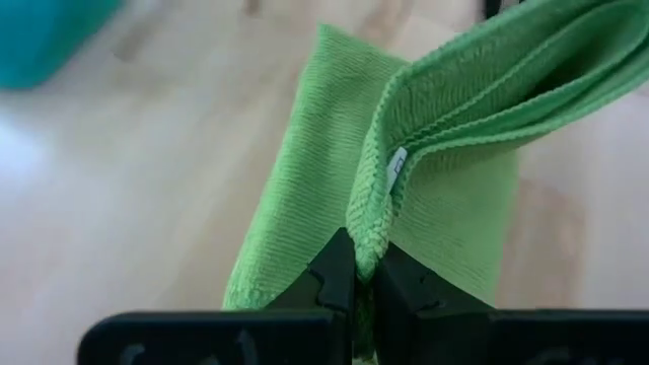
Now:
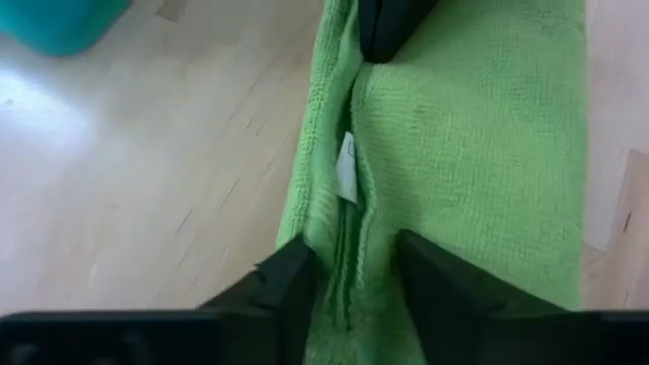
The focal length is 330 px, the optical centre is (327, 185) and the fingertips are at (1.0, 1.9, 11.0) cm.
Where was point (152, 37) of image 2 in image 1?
[108, 74]
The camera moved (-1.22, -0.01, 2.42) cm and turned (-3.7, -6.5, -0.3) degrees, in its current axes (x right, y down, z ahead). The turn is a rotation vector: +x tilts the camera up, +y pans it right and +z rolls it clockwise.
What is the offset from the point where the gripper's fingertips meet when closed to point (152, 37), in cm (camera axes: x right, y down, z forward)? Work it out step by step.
Match in image 1: (108, 74)
Lens distortion: small
With the camera's turn undone = (108, 74) rotated by (3.7, 6.5, 0.3) degrees = (155, 57)
Disparity in y = 57 − 37 = 20 px
Pixels from centre = 57 − 185 = -128 px
Depth = (focal length × move down − pixels from centre × move ahead) ÷ disparity = (330 × (-0.01) − (-128) × 2.42) ÷ 20 = (-3.3 − (-309.76)) ÷ 20 = 306.46 ÷ 20 = 15.3 cm
Right of the camera ≈ -8.2 cm
Down from the camera ≈ -7.0 cm
From the fingertips = (right, down, depth) − fingertips = (-8.2, -7.0, 15.3) − (1.0, 1.9, 11.0) = (-9.2, -8.9, 4.3) cm
Between the fingers? no
